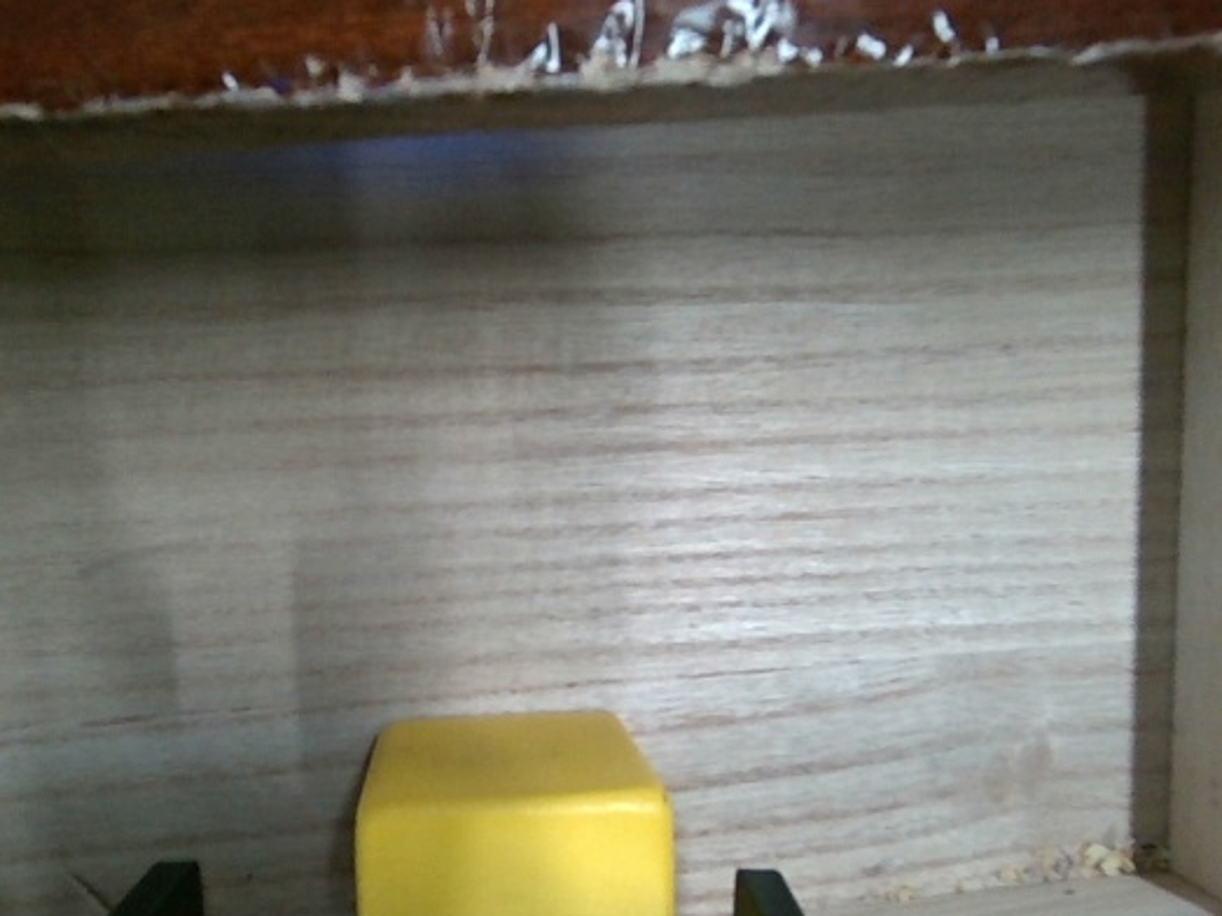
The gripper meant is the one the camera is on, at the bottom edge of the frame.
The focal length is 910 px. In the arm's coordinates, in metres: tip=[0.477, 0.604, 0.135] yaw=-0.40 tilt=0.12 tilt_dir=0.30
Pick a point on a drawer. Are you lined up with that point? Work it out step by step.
Drawer: at (484, 417)
Going straight down, the gripper lands at: (476, 891)
Error right in the picture ~ 0.004 m
Error up in the picture ~ 0.088 m
Picture right, in the arm's axes = (cos(yaw), sin(yaw)) = (cos(-0.40), sin(-0.40)) = (0.921, -0.389)
Picture up, in the arm's axes = (-sin(yaw), cos(yaw)) = (0.389, 0.921)
Move = error right * picture right + error up * picture up = 0.004 * (0.921, -0.389) + 0.088 * (0.389, 0.921) = (0.038, 0.079) m
Target = tip + move = (0.477, 0.604) + (0.038, 0.079) = (0.515, 0.683) m
Distance to move = sqrt(0.038**2 + 0.079**2) = 0.088 m
Lined up (within 0.02 m)? 0.088 >= 0.02, so no
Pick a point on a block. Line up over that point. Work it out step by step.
Block: at (515, 898)
Going straight down, the gripper lands at: (476, 891)
Error right in the picture ~ 0.006 m
Error up in the picture ~ 0.009 m
Picture right, in the arm's axes = (cos(yaw), sin(yaw)) = (cos(-0.40), sin(-0.40)) = (0.921, -0.389)
Picture up, in the arm's axes = (-sin(yaw), cos(yaw)) = (0.389, 0.921)
Move = error right * picture right + error up * picture up = 0.006 * (0.921, -0.389) + 0.009 * (0.389, 0.921) = (0.009, 0.006) m
Target = tip + move = (0.477, 0.604) + (0.009, 0.006) = (0.486, 0.610) m
Distance to move = sqrt(0.009**2 + 0.006**2) = 0.011 m
Already lined up (within 0.02 m)? 0.011 < 0.02, so yes
